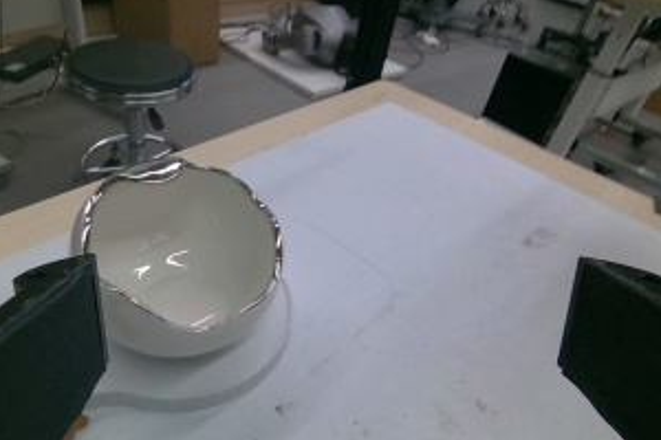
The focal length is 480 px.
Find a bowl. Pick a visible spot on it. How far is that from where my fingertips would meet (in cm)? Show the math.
Where the fingertips would meet: pixel (325, 280), depth ~ 11.4 cm
Bowl: pixel (181, 258), depth ~ 35.6 cm
Forward = object depth - fingertip depth = 35.6 - 11.4 = 24.2 cm
Right of the fingertips ~ -8.6 cm
Down from the fingertips ~ 0.0 cm
Distance = sqrt(forward**2 + right**2 + down**2) = sqrt(24.2**2 + (-8.6)**2 + 0.0**2) = 25.7 cm
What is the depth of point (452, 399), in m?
0.343
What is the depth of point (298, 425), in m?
0.313
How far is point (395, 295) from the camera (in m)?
0.415
